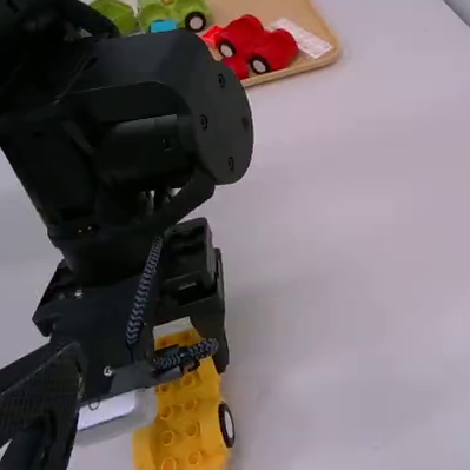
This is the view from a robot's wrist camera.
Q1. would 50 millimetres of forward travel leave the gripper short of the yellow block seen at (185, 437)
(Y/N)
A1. Y.

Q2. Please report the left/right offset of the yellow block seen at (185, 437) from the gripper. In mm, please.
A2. 76 millimetres to the left.

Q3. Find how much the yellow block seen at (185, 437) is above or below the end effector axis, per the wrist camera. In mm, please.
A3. 196 millimetres down.

